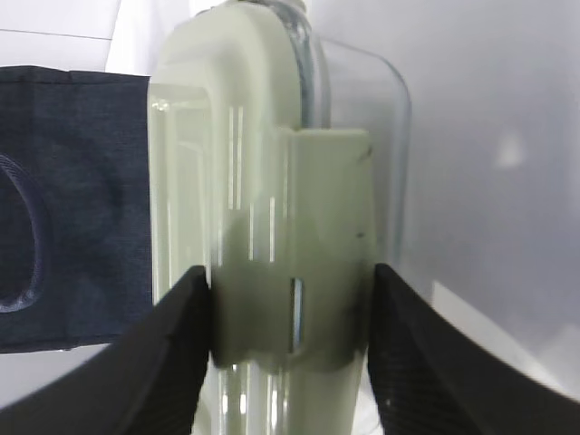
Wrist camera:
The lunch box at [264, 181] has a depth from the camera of 0.096 m.
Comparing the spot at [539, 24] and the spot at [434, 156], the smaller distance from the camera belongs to the spot at [539, 24].
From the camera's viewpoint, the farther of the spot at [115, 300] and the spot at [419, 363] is the spot at [115, 300].
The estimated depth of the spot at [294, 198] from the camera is 0.094 m.
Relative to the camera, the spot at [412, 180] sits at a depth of 0.136 m.
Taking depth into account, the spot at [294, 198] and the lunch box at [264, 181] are 0.008 m apart.
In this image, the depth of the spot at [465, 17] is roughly 0.114 m.
